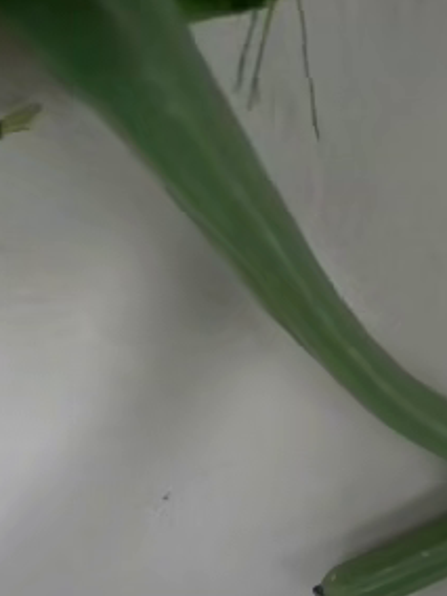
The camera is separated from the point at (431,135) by 0.07 m.
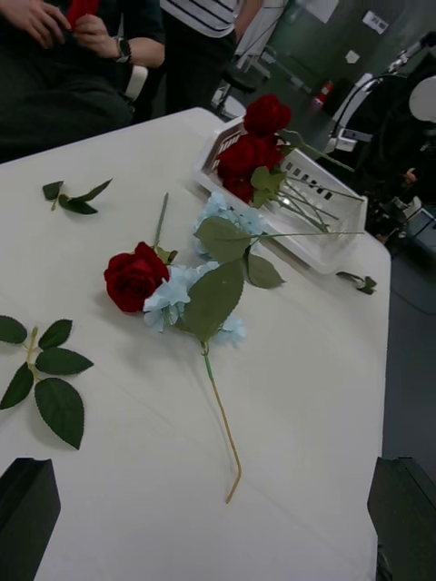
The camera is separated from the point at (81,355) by 0.40 m.
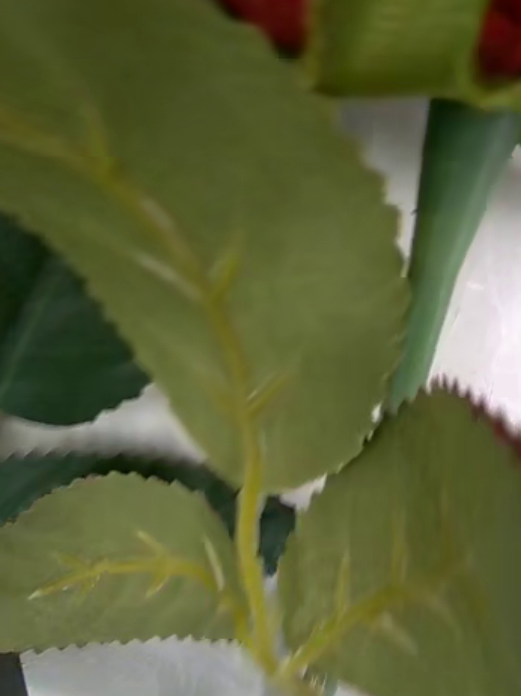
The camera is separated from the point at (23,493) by 0.09 m.
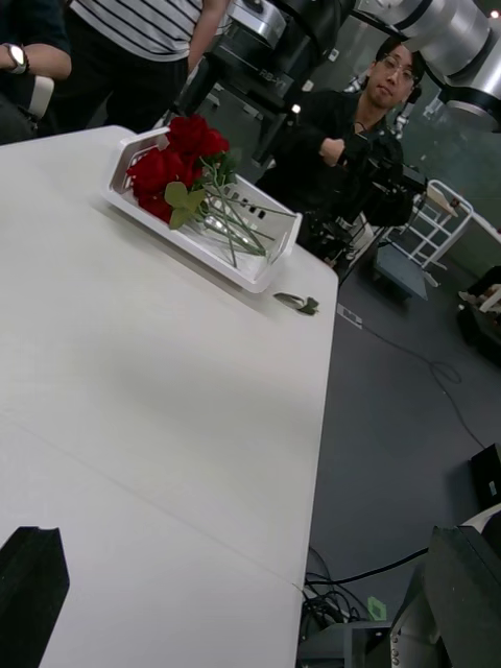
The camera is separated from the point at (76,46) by 1.48 m.
